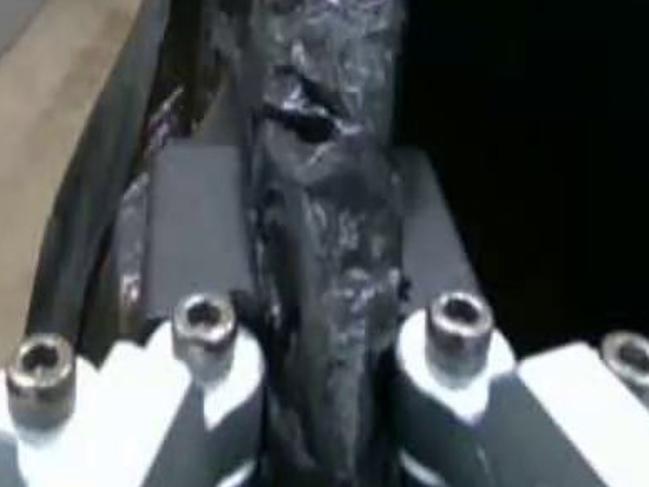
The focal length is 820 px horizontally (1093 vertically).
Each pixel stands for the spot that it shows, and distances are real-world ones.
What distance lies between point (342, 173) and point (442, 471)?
0.028 metres

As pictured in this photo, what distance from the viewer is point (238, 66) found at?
122 mm

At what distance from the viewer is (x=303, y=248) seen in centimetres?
9.9

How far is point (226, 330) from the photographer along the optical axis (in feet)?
0.302

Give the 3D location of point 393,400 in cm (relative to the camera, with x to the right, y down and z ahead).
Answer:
(0.8, 1.3, 9.7)

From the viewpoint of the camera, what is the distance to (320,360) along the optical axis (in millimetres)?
95

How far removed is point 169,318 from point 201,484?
15 mm

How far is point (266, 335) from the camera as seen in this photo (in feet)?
0.328

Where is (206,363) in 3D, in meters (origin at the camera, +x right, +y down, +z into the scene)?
(-0.013, 0.010, 0.091)

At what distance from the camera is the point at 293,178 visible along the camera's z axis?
0.101m

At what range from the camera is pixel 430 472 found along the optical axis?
9.6cm

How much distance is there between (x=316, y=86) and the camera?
0.105m

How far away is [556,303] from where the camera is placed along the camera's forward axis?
0.805 ft

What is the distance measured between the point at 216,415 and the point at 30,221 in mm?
725

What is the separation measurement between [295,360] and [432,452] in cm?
1.7

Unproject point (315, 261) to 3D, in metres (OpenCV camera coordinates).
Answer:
(-0.001, 0.001, 0.098)
